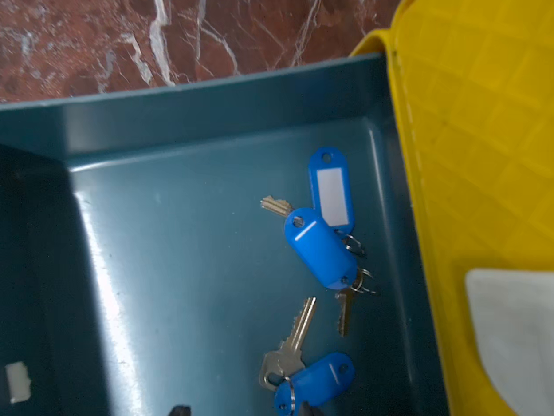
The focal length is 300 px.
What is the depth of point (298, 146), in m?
0.168
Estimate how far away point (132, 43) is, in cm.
22.5
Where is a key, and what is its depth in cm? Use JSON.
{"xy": [280, 363], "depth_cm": 16.6}
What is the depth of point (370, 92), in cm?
13.8
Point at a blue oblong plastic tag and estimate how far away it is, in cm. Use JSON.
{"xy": [328, 163], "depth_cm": 16.9}
